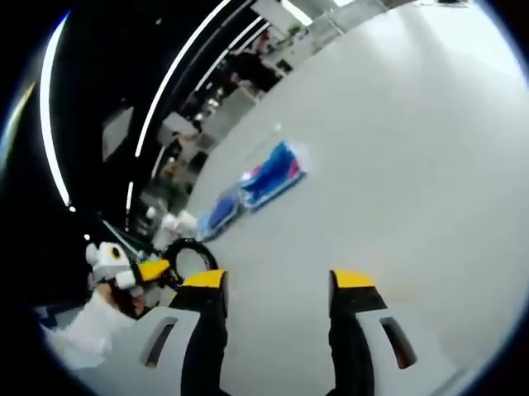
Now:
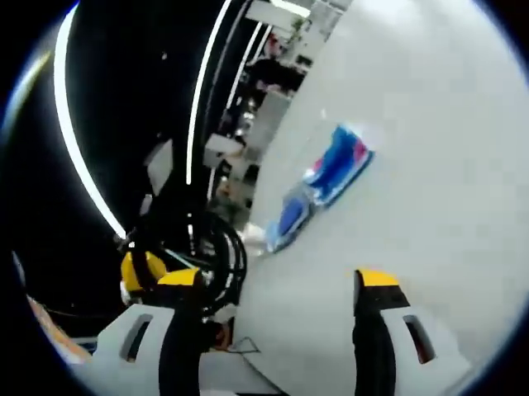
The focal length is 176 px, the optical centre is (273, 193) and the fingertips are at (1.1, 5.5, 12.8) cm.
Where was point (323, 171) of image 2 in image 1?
[258, 178]
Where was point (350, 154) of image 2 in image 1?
[285, 169]
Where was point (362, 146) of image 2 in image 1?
[297, 165]
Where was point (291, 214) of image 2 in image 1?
[221, 211]
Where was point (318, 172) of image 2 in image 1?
[253, 178]
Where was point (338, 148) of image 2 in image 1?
[276, 161]
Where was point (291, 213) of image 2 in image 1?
[222, 209]
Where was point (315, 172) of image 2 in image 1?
[251, 177]
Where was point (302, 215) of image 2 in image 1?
[231, 213]
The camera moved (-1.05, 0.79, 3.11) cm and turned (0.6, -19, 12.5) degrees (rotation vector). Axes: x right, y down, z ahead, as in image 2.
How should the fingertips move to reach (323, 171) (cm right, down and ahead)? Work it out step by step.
Match in image 1: (258, 178)
Lens distortion: small
With the camera's turn undone = (258, 178) rotated by (-0.6, 19, -12.5) degrees = (314, 177)
Disparity in x = 314 - 323 = -9 px, too small to triangulate
Depth: about 27.9 cm
Right of the camera: about 8.2 cm
Down from the camera: about -3.6 cm
From the fingertips = (right, down, depth) - fingertips = (8.2, -3.6, 27.9) - (1.1, 5.5, 12.8) = (7.1, -9.1, 15.1) cm
Between the fingers? no
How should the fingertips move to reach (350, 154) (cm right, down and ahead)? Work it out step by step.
Match in image 1: (285, 169)
Lens distortion: small
With the camera's turn undone = (285, 169) rotated by (-0.6, 19, -12.5) degrees = (341, 160)
Disparity in x = 341 - 350 = -9 px, too small to triangulate
Depth: about 24.6 cm
Right of the camera: about 11.7 cm
Down from the camera: about -5.9 cm
From the fingertips = (right, down, depth) - fingertips = (11.7, -5.9, 24.6) - (1.1, 5.5, 12.8) = (10.6, -11.4, 11.8) cm
Between the fingers? no
